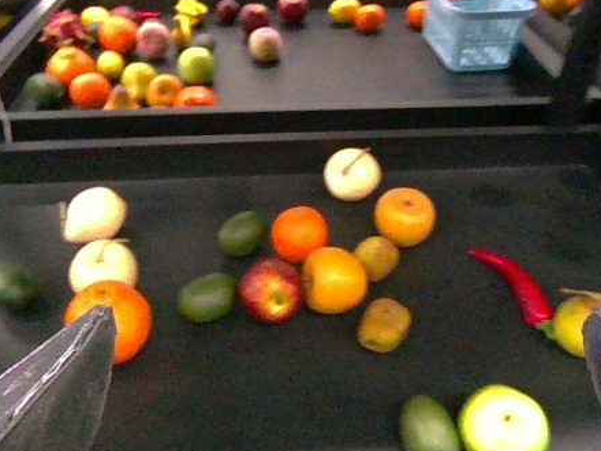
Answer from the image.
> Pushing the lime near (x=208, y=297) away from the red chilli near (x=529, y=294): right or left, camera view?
left
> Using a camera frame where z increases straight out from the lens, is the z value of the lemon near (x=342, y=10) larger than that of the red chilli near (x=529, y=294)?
yes
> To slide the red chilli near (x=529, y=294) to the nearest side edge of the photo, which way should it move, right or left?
right
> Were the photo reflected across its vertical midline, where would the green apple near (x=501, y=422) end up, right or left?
left
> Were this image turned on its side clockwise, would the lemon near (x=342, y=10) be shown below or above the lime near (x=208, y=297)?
below
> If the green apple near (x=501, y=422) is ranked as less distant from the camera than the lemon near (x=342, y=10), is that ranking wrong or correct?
correct
